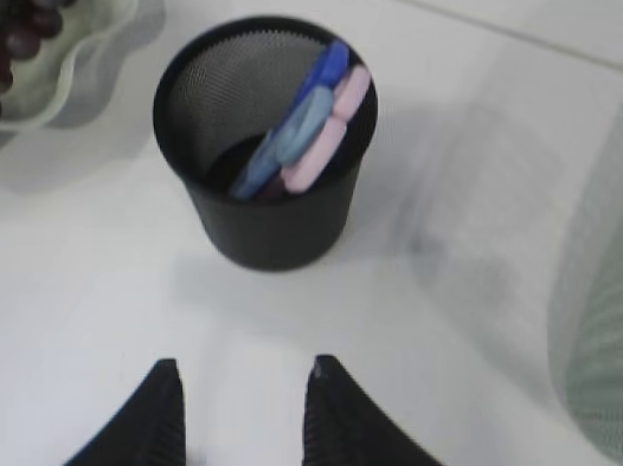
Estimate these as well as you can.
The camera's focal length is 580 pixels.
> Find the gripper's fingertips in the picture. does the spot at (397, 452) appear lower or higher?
Lower.
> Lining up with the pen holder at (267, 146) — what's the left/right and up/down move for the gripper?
Right by 14mm and up by 13mm.
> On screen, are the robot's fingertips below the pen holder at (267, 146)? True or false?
True.
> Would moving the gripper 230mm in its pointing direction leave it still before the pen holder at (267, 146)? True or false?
False.
